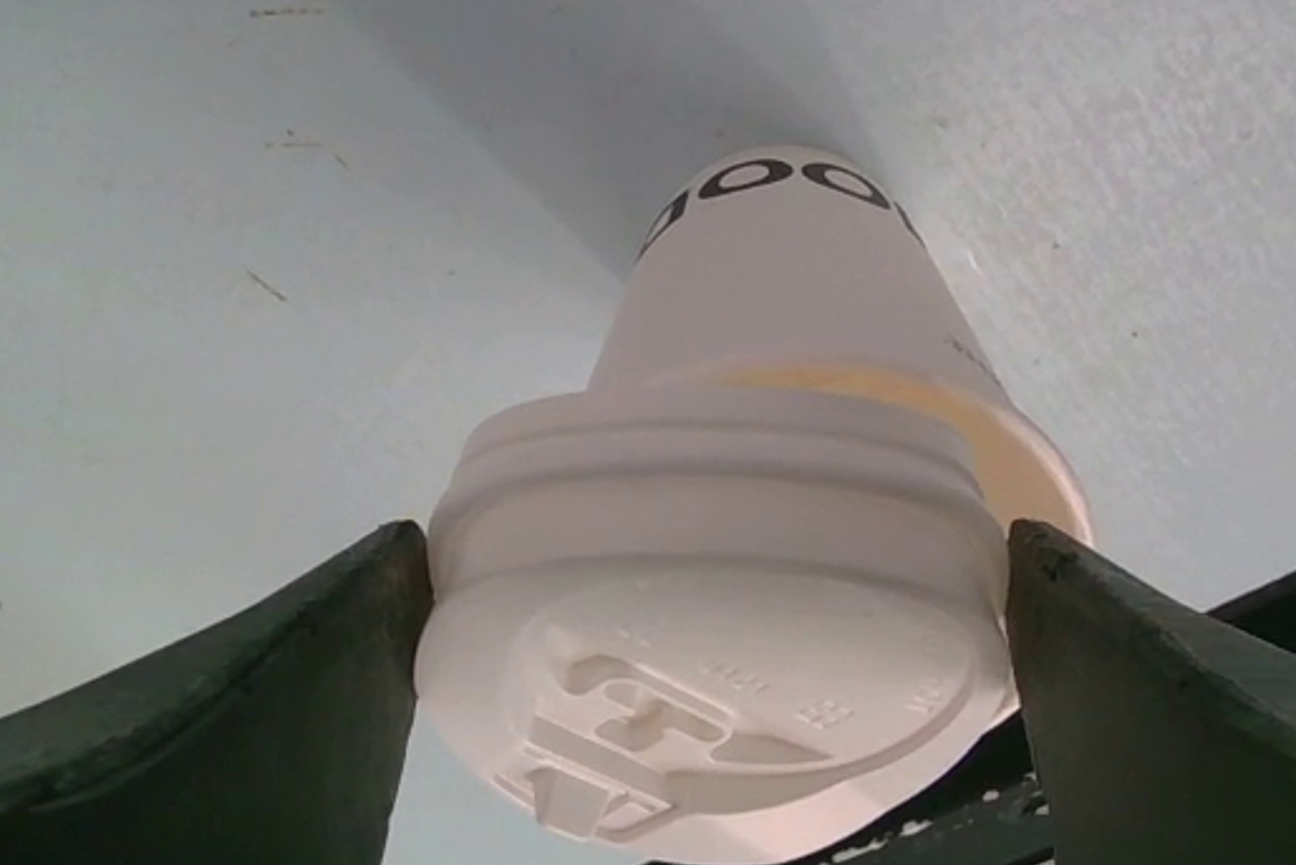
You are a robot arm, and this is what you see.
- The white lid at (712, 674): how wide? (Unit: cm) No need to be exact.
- approx. 7 centimetres
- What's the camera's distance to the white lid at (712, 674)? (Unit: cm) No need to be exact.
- approx. 13 centimetres
